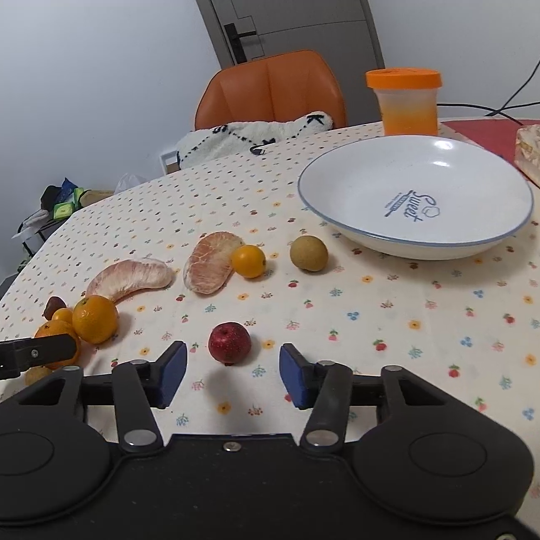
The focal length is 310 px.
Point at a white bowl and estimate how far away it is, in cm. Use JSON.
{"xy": [425, 197], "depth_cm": 23.1}
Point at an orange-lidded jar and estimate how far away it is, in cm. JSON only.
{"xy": [406, 92], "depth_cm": 27.0}
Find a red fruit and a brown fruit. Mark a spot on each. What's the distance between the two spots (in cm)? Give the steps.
Red fruit: pixel (228, 340), depth ≈ 17.0 cm
Brown fruit: pixel (55, 302), depth ≈ 26.4 cm
Difference in the image plane ≈ 16.8 cm
Depth difference = 26.4 - 17.0 = 9.4 cm
Straight-line distance = sqrt(difference in the image plane^2 + depth difference^2) = sqrt(16.8^2 + 9.4^2) = 19.3 cm
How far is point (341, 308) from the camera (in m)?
0.182
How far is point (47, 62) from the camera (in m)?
1.242
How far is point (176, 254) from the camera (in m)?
0.294
